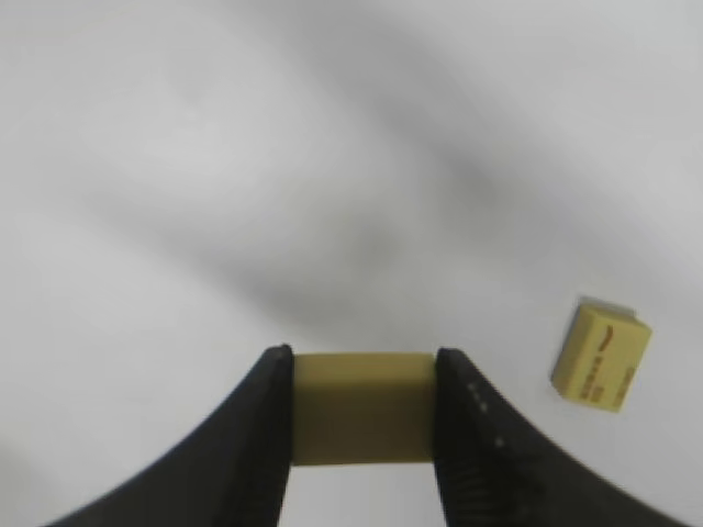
Going straight from the loose eraser at (599, 354) to the spot at pixel (133, 403) covers 157 millimetres.
Looking through the camera, the yellow eraser at (363, 410) is about 110 millimetres away.
The distance separating the spot at pixel (298, 501) and the yellow eraser at (363, 410) is roughly 109 millimetres.
From where the picture was taken, the loose eraser at (599, 354) is about 180 millimetres away.
